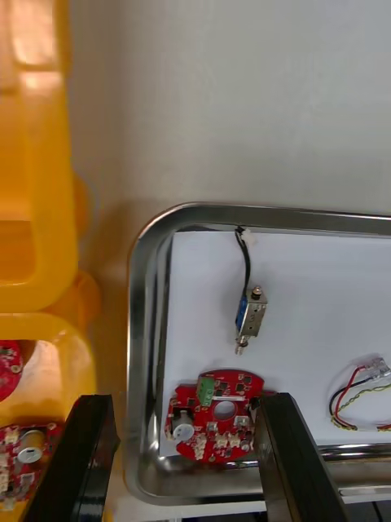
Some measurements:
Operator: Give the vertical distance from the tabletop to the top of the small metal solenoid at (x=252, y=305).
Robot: 0.018 m
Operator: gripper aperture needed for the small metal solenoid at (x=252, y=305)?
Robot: 0.017 m
